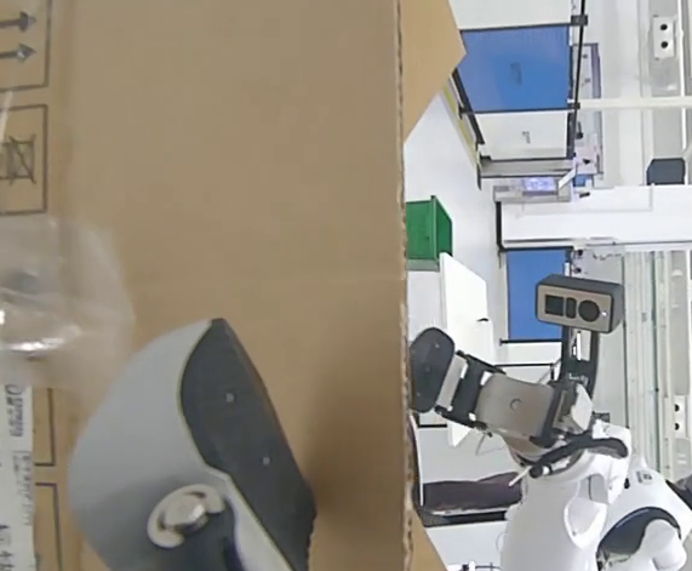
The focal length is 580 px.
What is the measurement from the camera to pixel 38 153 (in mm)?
207

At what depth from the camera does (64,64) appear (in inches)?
7.98

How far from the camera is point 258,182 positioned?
0.16 metres

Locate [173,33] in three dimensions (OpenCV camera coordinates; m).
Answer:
(-0.044, -0.066, 0.176)

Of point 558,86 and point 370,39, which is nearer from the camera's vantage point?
point 370,39

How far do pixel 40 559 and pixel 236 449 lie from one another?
0.14 metres

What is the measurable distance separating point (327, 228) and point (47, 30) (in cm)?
12.0

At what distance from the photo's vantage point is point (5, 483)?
0.21m

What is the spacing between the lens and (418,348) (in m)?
0.40

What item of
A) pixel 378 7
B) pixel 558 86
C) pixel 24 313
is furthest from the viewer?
pixel 558 86

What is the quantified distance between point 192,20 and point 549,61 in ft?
14.50

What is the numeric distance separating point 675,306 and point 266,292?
302.15 inches

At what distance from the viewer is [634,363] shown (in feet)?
22.27

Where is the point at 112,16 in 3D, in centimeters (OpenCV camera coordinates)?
(-6.4, -7.5, 19.1)

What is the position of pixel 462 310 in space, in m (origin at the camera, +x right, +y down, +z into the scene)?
(0.375, 0.080, 1.922)

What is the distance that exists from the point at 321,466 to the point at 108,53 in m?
0.13

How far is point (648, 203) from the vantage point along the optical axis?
5.47 meters

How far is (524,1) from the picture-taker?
3.56 metres

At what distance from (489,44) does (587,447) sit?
4.12 metres

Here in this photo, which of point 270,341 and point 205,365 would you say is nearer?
point 205,365

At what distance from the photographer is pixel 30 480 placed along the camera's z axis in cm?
20.3

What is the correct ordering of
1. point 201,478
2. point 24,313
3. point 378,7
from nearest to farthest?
point 201,478, point 378,7, point 24,313
